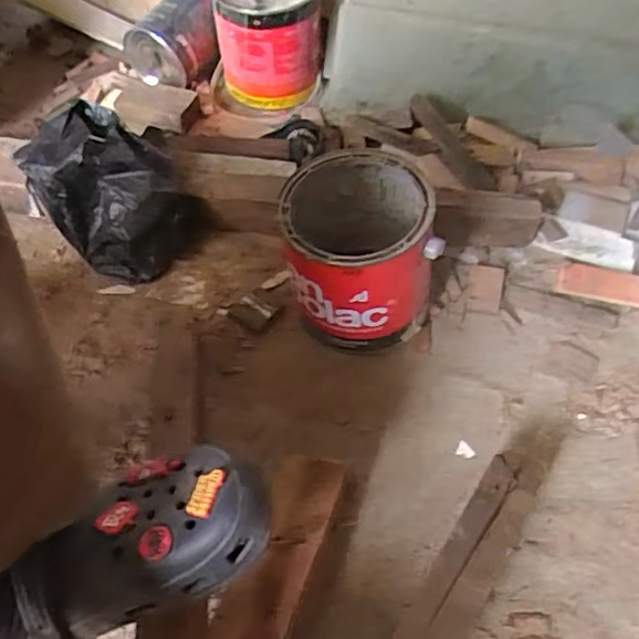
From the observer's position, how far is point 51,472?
0.353 metres

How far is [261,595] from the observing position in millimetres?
498

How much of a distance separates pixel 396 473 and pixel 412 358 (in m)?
0.137

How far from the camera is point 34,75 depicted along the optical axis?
1.040 meters

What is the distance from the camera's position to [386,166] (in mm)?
657

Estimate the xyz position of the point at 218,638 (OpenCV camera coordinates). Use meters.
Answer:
(-0.076, 0.240, 0.476)

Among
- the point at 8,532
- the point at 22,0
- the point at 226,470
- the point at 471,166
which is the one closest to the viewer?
the point at 8,532

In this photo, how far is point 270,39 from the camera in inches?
33.95

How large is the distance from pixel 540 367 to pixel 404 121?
1.373 feet

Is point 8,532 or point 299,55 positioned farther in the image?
point 299,55

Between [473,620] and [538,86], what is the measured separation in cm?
70.4

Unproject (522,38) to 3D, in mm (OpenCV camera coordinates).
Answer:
(289, -401, 904)

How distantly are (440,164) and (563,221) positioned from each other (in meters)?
0.188

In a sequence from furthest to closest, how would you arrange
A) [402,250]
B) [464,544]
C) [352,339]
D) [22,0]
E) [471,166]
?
[22,0] → [471,166] → [352,339] → [402,250] → [464,544]

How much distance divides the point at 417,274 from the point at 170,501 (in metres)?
0.325

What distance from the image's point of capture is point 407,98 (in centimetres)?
93.9

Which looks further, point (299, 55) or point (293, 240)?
point (299, 55)

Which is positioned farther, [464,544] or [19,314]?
[464,544]

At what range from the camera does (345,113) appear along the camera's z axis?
932 mm

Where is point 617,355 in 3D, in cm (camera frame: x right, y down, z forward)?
(33.4, 4.0, 71.0)

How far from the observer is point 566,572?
22.39 inches

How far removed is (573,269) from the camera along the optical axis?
761 mm

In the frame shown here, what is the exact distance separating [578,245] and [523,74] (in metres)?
0.265
